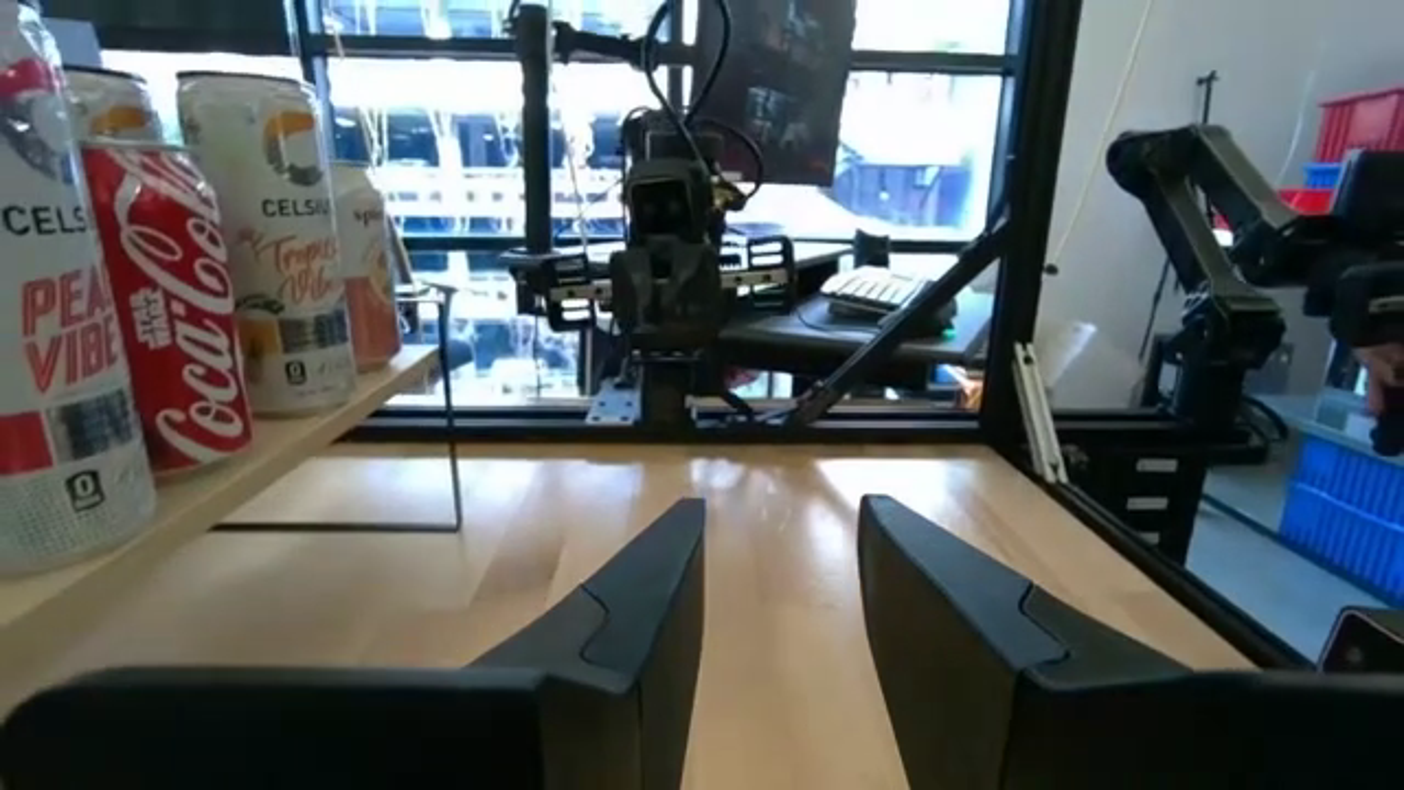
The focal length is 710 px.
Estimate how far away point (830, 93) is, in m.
1.30
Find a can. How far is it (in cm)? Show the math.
Location: (148, 187)
Endpoints: (139, 143), (213, 462)
Size in the image = √((213 - 139)² + (462 - 143)²) = 327 px
Physical size ≈ 11.6 cm
Depth = focal length · physical size / size in the image = 710 · 11.6 / 327 = 25.2 cm
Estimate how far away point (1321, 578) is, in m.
2.23
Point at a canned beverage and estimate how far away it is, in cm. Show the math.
Location: (251, 119)
Endpoints: (239, 75), (322, 407)
Size in the image = √((322 - 239)² + (407 - 75)²) = 342 px
Physical size ≈ 15.2 cm
Depth = focal length · physical size / size in the image = 710 · 15.2 / 342 = 31.6 cm
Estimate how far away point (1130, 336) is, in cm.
338.5
